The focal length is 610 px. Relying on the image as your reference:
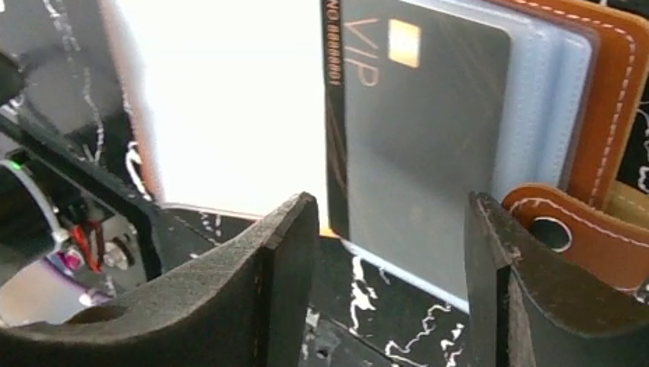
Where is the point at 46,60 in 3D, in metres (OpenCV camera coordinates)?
(-0.137, -0.062, 0.322)

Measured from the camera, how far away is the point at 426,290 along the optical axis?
0.624ft

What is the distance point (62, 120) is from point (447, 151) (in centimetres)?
26.1

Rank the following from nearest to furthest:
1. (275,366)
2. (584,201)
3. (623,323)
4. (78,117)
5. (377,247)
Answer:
(623,323) → (275,366) → (584,201) → (377,247) → (78,117)

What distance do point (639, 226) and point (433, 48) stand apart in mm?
63

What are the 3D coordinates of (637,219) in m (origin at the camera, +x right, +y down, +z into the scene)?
(0.072, 0.009, 0.131)

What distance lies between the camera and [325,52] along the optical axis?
16.2cm

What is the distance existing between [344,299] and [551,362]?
18.7 centimetres

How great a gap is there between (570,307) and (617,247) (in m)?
0.062

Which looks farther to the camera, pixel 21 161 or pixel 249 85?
pixel 21 161

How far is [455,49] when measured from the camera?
0.440 ft

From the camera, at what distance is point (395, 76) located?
0.150 meters

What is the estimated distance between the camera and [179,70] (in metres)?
0.179

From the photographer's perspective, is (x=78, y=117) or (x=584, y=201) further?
(x=78, y=117)

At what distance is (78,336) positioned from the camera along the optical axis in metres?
0.051

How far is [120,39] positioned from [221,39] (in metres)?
0.028

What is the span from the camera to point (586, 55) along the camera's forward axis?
4.56 inches

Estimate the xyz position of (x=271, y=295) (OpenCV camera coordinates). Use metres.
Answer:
(-0.009, 0.019, 0.110)

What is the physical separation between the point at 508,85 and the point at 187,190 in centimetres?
12.0

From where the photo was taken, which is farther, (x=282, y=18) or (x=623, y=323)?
(x=282, y=18)

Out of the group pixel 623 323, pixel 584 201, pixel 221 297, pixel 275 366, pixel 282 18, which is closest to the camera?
pixel 623 323

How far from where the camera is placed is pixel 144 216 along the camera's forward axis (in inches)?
13.50

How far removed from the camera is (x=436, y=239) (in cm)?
17.1
